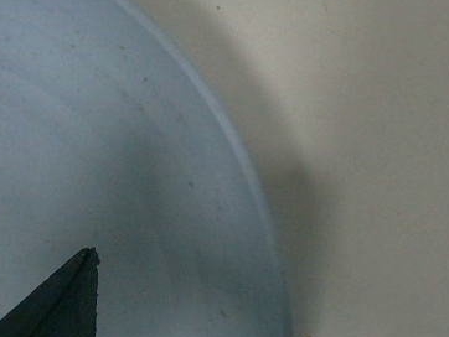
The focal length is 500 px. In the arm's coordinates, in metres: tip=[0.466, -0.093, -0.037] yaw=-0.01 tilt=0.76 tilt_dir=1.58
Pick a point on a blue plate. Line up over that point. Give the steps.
Blue plate: pixel (27, 125)
Going straight down, the gripper lands at: (273, 252)
Error right in the picture ≈ -0.068 m
Error up in the picture ≈ 0.033 m
Picture right, in the arm's axes = (cos(yaw), sin(yaw)) = (cos(-0.01), sin(-0.01)) = (1.000, -0.010)
Picture up, in the arm's axes = (-sin(yaw), cos(yaw)) = (0.010, 1.000)
Move = error right × picture right + error up × picture up = -0.068 × (1.000, -0.010) + 0.033 × (0.010, 1.000) = (-0.068, 0.034) m
Goal = tip + move = (0.466, -0.093) + (-0.068, 0.034) = (0.398, -0.059) m
Distance to move = √((-0.068)² + 0.034²) = 0.076 m
Lined up before moving (within 0.02 m)? 0.076 ≥ 0.02, so no
